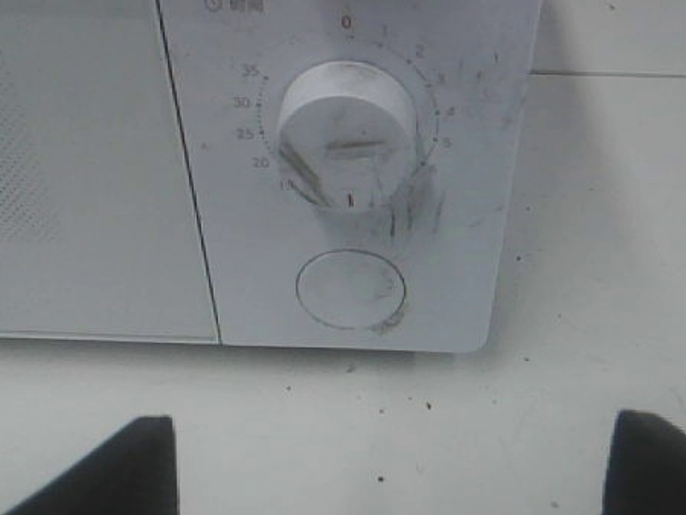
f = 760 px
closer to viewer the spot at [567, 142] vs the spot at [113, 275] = the spot at [113, 275]
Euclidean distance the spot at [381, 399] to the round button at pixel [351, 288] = 4.9 cm
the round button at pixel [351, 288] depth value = 24.7 cm
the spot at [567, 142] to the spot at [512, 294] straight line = 13.1 cm
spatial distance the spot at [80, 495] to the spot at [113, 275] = 17.1 cm
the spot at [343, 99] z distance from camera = 18.7 cm
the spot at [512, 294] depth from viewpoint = 31.3 cm
